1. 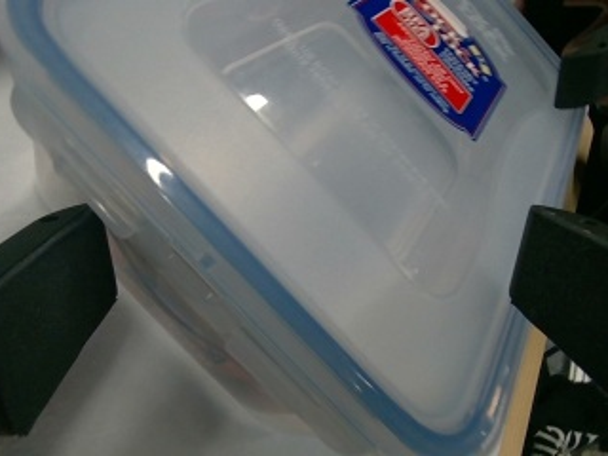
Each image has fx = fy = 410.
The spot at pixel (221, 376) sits 4.8 inches from the camera.
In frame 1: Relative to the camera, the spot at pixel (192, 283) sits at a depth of 3.0 inches.
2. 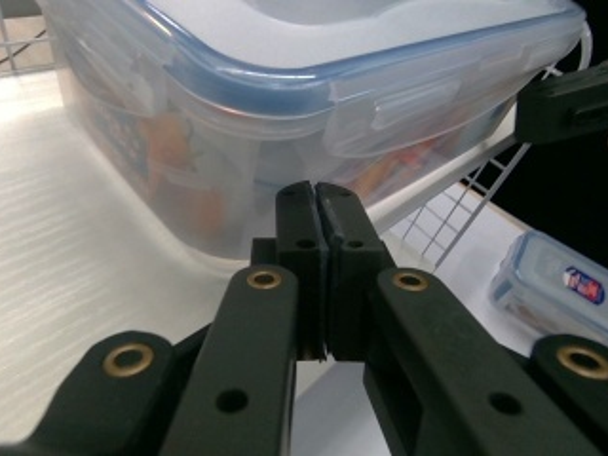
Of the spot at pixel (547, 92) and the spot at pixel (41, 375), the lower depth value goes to the spot at pixel (547, 92).
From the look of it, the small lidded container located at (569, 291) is 16.0 inches from the camera.
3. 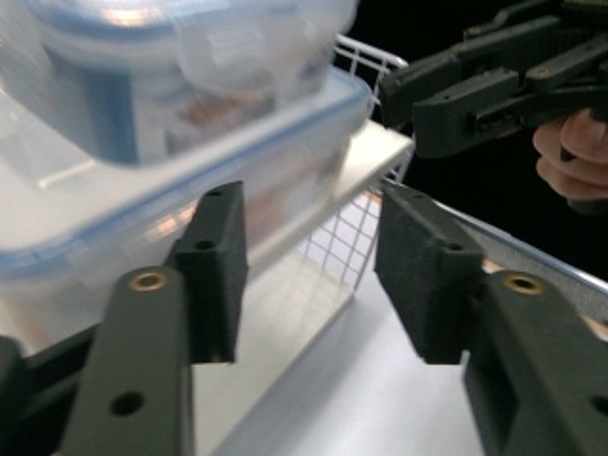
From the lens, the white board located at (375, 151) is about 11.8 inches away.
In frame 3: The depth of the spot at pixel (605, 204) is 9.0 inches.
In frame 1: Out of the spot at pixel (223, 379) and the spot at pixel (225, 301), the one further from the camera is the spot at pixel (223, 379).
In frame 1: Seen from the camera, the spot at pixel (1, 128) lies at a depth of 4.7 inches.
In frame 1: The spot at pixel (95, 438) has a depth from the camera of 4.0 inches.
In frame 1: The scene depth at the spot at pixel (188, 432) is 4.5 inches.
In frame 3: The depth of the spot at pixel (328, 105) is 7.6 inches.
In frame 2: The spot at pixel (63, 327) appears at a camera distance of 11.4 inches.
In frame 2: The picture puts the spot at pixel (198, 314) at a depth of 12.7 inches.
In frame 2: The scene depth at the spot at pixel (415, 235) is 18.5 inches.
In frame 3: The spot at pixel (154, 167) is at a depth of 5.4 inches.
